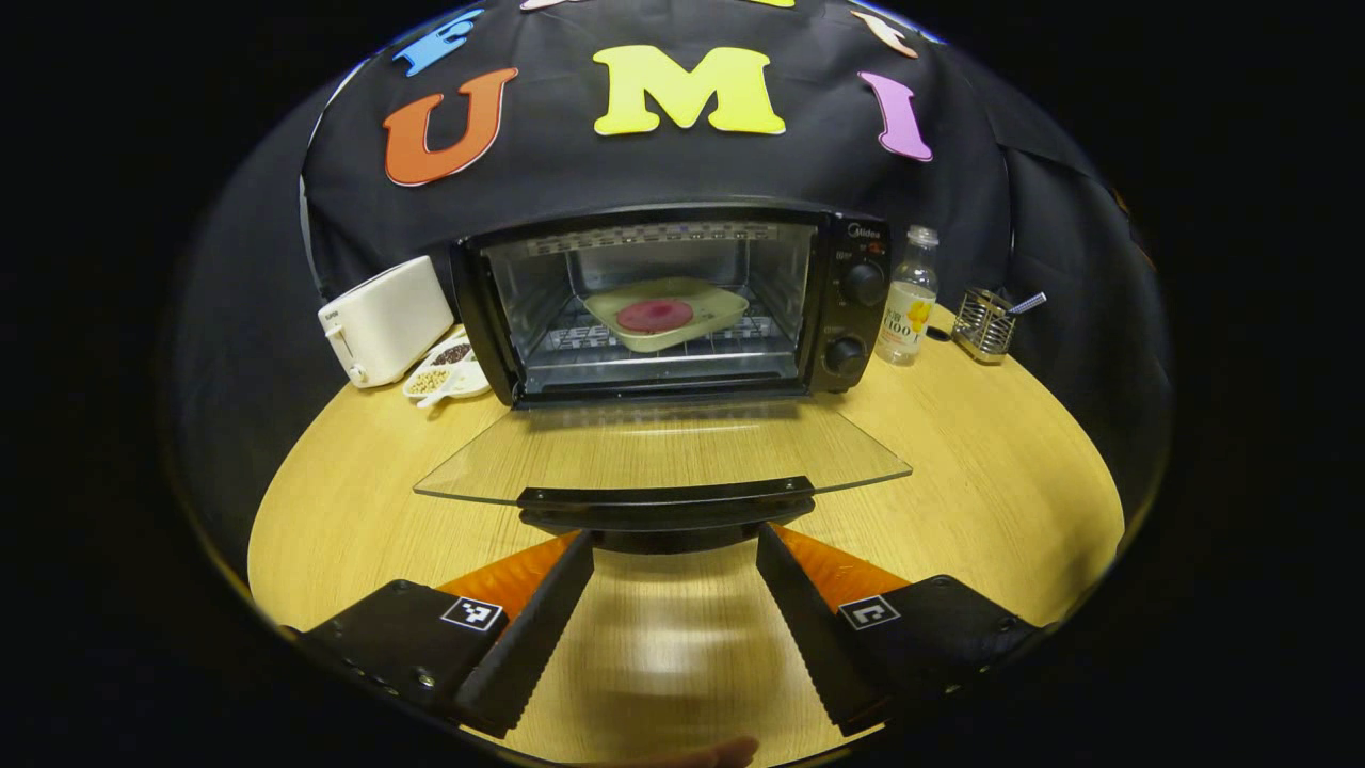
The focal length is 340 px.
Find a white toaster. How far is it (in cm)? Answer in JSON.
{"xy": [405, 300], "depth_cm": 35.6}
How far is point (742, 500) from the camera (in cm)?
14.1
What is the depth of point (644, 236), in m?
0.202
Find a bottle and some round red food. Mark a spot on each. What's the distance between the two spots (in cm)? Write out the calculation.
Bottle: at (912, 294), depth ≈ 28.6 cm
Round red food: at (656, 316), depth ≈ 32.3 cm
Gap in the image plane ≈ 27.1 cm
Depth gap = 32.3 - 28.6 = 3.7 cm
Straight-line distance = √(gap in the image plane² + depth gap²) = √(27.1² + 3.7²) = 27.4 cm
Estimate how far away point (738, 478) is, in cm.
23.9
